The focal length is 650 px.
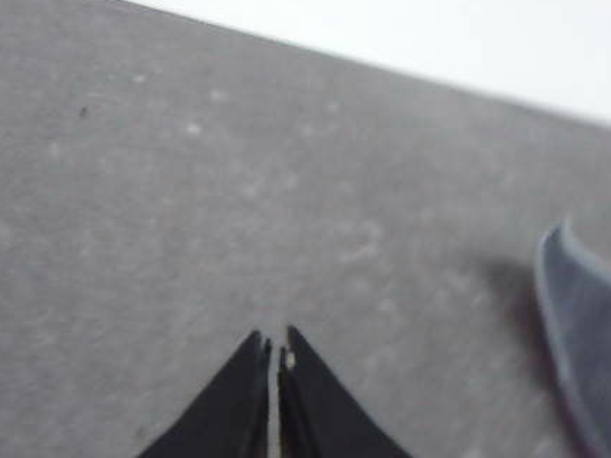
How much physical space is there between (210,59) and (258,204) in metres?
0.25

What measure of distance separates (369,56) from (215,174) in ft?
1.20

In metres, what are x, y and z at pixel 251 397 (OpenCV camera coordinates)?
(-0.008, 0.026, 0.101)

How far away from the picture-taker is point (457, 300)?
39.4 centimetres

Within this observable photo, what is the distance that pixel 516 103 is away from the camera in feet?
2.56

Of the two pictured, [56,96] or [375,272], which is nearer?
[375,272]

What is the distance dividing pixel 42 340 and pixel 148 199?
129 millimetres

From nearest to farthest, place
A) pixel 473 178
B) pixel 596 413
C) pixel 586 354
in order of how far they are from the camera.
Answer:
pixel 596 413, pixel 586 354, pixel 473 178

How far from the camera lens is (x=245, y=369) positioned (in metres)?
0.11

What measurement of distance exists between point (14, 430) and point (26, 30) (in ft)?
1.32

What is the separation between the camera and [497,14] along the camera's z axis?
28.36 inches

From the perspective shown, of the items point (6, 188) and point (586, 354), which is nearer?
point (6, 188)

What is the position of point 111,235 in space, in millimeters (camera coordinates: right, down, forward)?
(-104, 3, 344)

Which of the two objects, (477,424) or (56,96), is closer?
(477,424)

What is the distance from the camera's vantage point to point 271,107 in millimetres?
553

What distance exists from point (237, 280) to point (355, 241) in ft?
0.32

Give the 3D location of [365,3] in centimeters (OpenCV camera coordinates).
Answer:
(6.5, -24.6, 69.7)

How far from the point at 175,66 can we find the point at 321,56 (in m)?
0.20

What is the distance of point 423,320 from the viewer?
36.6 cm

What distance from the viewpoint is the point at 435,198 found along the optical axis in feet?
1.64

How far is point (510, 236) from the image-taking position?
0.48 metres

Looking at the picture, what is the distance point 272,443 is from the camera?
0.25m

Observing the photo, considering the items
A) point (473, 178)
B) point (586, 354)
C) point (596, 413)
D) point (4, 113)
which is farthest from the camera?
point (473, 178)
